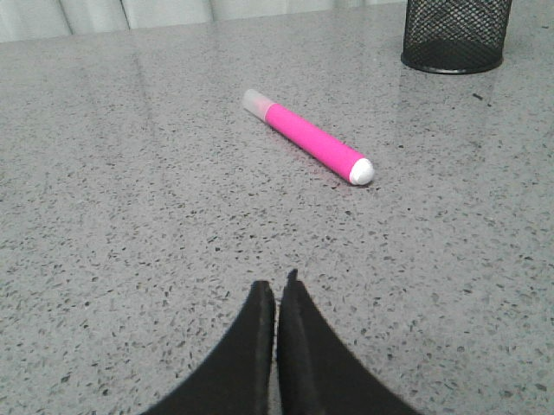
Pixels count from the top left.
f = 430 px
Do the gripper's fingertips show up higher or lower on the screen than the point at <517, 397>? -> Higher
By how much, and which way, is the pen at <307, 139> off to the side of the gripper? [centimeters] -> Right by 2.1 cm
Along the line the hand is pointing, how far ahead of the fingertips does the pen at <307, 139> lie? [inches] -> 6.0 in
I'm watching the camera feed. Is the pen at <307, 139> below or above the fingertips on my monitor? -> Above
